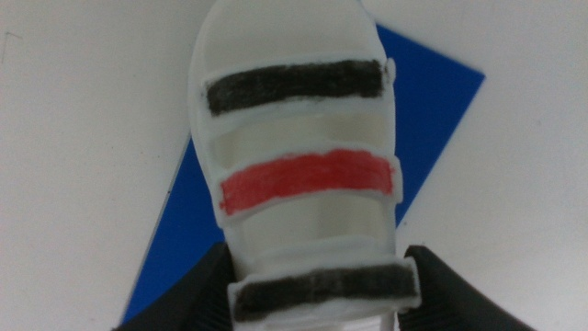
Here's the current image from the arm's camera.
**Question:** How far are pixel 272,272 and pixel 445,28 from each other (mm)? No need to be exact.
**Answer:** 123

**Question:** From the camera, how far is pixel 435,239 (mm)? No need to be exact.
**Answer:** 180

**Question:** How far into the scene is pixel 453,189, counting from the camera (mm)? No need to be exact.
**Answer:** 173

**Question:** What's the camera's distance to pixel 445,28 (mm)? No need to be exact.
**Answer:** 160

